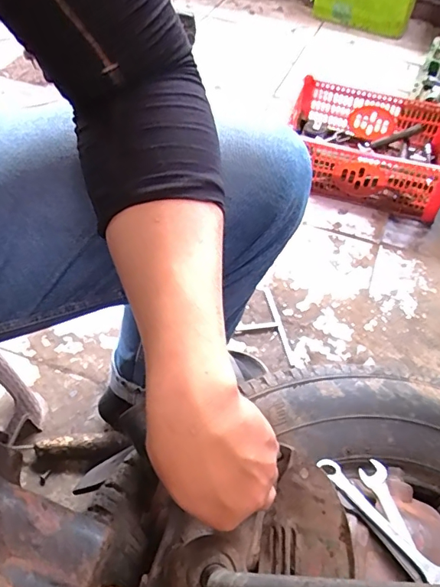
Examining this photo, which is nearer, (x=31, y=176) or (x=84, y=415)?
(x=31, y=176)

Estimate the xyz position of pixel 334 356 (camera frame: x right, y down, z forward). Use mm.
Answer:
(214, 118, 865)

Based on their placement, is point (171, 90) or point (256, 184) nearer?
point (171, 90)

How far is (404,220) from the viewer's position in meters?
1.091

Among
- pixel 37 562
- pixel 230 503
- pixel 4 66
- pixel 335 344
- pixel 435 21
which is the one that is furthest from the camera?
pixel 435 21

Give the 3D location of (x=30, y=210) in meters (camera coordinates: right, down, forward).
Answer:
(-0.155, -0.066, 0.394)

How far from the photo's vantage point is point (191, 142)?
12.82 inches

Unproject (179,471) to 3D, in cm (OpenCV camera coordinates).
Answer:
(-2.6, 11.4, 29.3)

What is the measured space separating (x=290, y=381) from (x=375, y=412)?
11.7cm

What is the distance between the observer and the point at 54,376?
801 millimetres

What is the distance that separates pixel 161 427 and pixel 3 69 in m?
1.355

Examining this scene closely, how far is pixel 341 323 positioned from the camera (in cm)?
91.4

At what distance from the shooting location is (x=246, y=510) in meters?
0.311

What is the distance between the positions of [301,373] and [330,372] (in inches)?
1.61

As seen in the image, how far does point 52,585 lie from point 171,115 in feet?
1.140

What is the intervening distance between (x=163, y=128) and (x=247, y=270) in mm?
184

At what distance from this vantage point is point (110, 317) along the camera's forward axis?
87.1 centimetres

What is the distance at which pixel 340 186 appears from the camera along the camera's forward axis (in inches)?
43.48

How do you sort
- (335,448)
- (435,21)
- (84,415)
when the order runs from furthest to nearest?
(435,21), (84,415), (335,448)

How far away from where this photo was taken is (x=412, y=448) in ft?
1.930

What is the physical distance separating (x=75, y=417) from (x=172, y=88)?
1.936 ft

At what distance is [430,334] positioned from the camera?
2.946ft
